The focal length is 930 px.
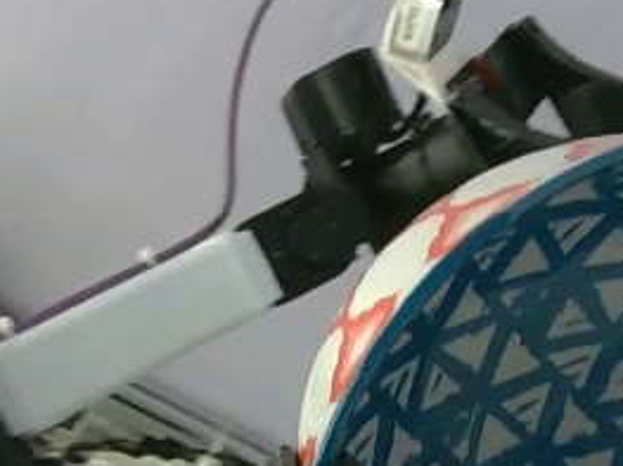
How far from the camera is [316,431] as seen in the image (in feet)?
0.427

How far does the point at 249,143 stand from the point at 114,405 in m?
0.313

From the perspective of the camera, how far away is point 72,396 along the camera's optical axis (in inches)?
20.87

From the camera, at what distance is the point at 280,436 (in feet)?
3.210

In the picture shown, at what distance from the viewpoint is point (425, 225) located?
14.5cm

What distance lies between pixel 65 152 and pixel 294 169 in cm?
20.3

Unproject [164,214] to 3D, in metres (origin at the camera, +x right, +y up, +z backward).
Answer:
(-0.133, 0.016, -0.855)

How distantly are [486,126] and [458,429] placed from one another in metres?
0.351

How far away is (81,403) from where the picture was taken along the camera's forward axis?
20.94 inches

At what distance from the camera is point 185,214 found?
85.3 cm

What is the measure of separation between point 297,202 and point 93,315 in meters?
0.142

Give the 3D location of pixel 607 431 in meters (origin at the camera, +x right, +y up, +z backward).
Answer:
(0.060, -0.040, -0.183)

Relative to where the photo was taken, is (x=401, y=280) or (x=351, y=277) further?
(x=351, y=277)

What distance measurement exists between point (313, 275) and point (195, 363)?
0.397 m

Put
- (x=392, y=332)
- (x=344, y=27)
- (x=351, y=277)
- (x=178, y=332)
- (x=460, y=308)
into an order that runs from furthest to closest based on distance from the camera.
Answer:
(x=351, y=277)
(x=344, y=27)
(x=178, y=332)
(x=460, y=308)
(x=392, y=332)

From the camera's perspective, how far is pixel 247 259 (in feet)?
1.860

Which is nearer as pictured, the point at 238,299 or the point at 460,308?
the point at 460,308

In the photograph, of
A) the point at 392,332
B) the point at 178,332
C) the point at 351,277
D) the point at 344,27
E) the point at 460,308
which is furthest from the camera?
the point at 351,277

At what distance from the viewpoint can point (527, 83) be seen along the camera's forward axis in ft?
1.938

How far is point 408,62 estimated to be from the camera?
1.808 feet

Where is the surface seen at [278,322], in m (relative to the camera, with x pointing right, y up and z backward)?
(-0.032, -0.090, -0.912)

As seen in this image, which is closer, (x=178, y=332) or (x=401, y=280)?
(x=401, y=280)

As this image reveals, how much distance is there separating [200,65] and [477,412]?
0.644m
